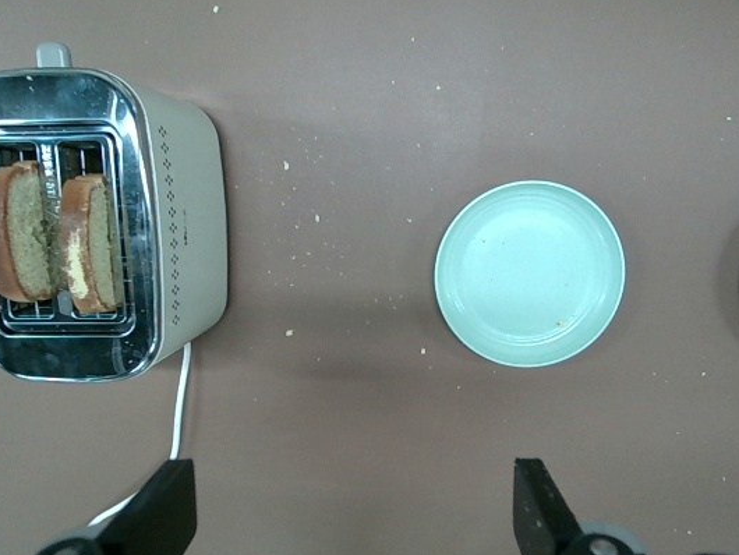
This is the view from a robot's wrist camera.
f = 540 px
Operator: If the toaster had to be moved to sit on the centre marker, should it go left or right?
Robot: Right
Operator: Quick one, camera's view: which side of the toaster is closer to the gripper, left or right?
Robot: Right
